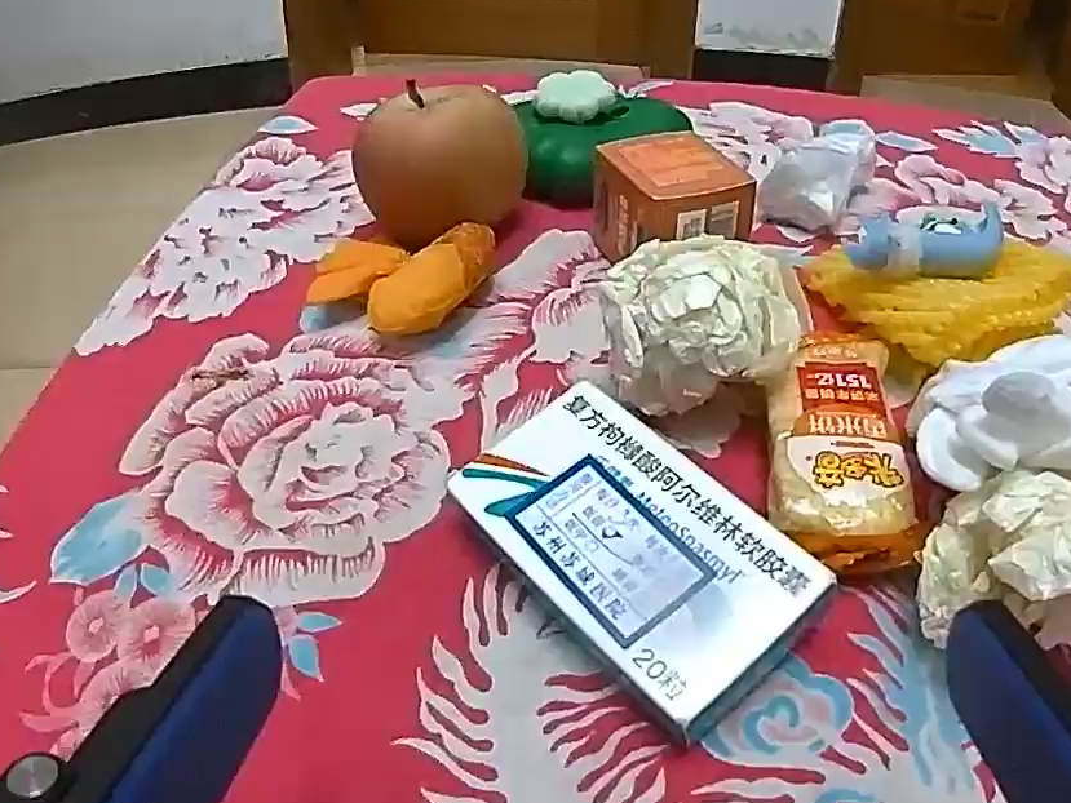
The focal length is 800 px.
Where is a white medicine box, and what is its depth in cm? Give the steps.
Position in the image: (640, 555)
Edges: (562, 621), (713, 477)
Apparent size = √((713 − 562)² + (621 − 477)²) = 209 px
True size ≈ 5.0 cm
Depth = focal length × true size ÷ apparent size = 800 × 5.0 ÷ 209 = 19.1 cm
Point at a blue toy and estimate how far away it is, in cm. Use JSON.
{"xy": [941, 239], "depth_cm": 26.6}
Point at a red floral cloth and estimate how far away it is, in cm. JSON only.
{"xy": [321, 452], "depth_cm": 22.9}
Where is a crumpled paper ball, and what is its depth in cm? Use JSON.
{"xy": [702, 323], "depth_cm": 21.8}
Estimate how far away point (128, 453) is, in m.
0.221
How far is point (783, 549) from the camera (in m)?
0.178
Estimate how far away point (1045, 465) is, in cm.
17.3
